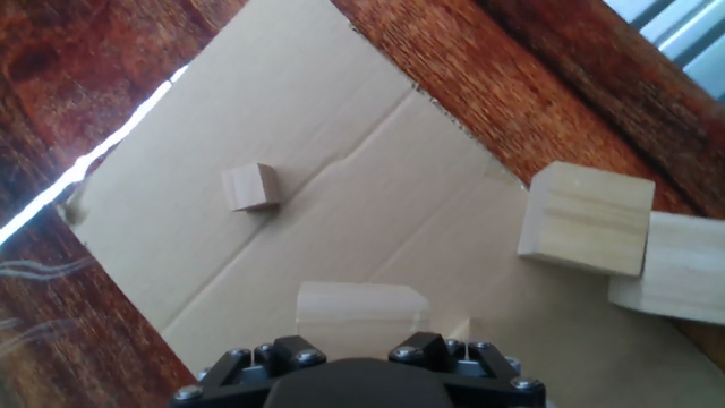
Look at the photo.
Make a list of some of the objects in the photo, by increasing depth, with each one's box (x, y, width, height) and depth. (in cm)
wooden block: [608, 212, 117, 112], 30.1 cm
wooden block: [518, 162, 137, 115], 31.0 cm
small wooden cube: [222, 163, 58, 48], 37.7 cm
cardboard sheet: [72, 0, 653, 407], 39.2 cm

